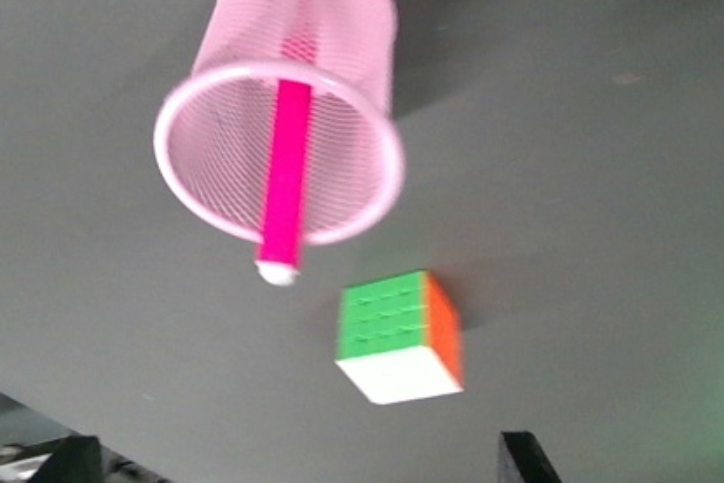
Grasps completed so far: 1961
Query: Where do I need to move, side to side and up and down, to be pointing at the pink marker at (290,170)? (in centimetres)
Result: The move is 1.1 centimeters left and 7.3 centimeters up.
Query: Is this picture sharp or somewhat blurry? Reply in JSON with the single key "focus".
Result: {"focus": "somewhat blurry"}
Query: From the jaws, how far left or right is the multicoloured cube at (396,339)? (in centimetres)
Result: That's 4.1 centimeters right.
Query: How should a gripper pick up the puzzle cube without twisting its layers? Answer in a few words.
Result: Grip opposite faces squarely and gently.
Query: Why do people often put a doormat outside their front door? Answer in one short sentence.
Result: It lets people wipe dirt and water off their shoes before going inside.
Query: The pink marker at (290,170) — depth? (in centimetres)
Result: Close to 25.9 centimeters.
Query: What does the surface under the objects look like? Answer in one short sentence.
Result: It is a plain, dark grey, flat surface.
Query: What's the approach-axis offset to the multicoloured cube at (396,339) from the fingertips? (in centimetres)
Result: Roughly 25.0 centimeters.
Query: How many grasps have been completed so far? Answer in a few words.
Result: 1961 grasps
